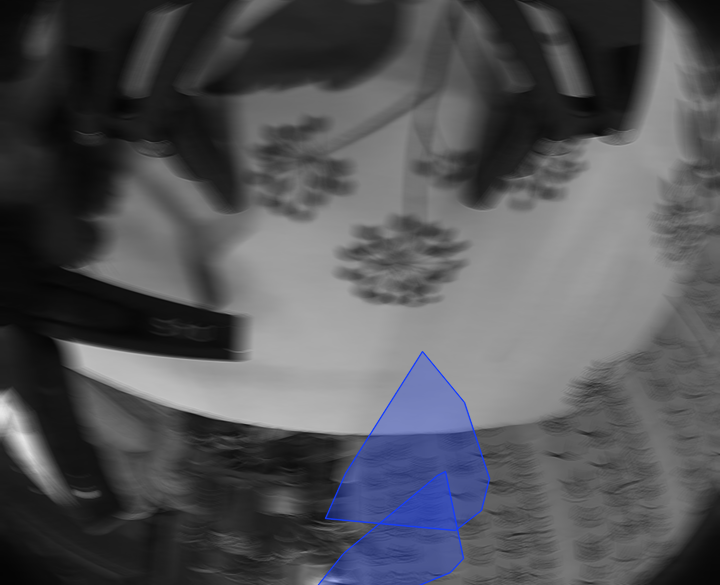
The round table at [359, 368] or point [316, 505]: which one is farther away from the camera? point [316, 505]
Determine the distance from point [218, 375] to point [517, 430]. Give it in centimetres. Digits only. 77.7
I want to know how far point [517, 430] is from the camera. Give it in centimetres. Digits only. 59.9
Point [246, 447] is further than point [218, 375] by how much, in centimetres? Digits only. 87.9
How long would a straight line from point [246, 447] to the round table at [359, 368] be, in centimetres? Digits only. 126.0
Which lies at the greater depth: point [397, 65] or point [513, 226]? point [513, 226]
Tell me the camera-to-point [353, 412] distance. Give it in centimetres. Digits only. 21.5
